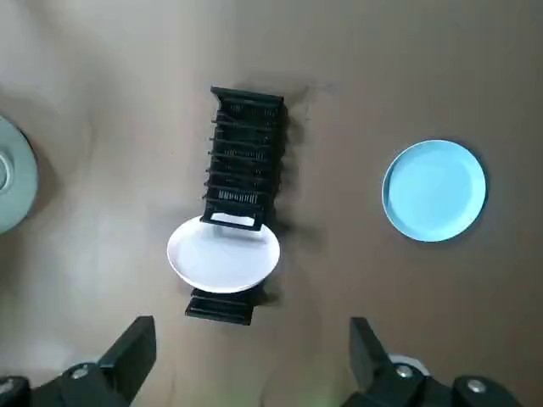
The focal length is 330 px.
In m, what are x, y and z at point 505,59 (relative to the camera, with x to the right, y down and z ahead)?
(0.409, -0.256, 0.574)

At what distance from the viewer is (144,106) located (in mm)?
617

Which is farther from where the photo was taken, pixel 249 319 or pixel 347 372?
pixel 347 372

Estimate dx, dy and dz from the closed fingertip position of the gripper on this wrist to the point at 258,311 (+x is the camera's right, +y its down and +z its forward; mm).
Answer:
(-20, 161, 506)

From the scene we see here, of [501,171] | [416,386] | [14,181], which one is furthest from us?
[501,171]

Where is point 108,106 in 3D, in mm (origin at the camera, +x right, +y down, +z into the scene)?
(-312, -187, 620)

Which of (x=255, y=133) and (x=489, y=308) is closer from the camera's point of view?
(x=255, y=133)

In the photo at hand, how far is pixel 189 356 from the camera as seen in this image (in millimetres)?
683

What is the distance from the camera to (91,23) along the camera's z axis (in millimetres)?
600

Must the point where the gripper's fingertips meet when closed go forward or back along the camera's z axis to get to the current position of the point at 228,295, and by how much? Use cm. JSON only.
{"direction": "forward", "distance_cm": 44.0}

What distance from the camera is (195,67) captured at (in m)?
0.60

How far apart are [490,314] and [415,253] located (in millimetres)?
194

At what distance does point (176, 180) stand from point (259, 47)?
0.955ft

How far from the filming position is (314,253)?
639 mm

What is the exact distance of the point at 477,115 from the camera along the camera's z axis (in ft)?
1.93

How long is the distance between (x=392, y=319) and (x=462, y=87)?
0.45 m

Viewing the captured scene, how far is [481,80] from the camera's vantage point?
0.58 meters

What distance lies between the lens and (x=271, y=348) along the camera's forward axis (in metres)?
0.67

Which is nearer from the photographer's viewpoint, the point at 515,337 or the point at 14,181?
the point at 14,181

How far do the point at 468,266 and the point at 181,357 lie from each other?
604mm

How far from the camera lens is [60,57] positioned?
0.61m

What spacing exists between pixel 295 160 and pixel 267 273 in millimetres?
223

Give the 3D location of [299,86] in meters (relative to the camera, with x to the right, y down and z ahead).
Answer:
(0.048, -0.217, 0.598)

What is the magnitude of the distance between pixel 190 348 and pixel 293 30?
65.3 cm

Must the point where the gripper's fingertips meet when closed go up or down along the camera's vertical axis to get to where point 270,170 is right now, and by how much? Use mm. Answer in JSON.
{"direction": "up", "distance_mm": 117}

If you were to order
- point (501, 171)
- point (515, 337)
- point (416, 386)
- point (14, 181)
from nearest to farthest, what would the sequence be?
point (416, 386)
point (14, 181)
point (501, 171)
point (515, 337)

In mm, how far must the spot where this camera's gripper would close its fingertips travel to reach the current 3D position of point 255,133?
458
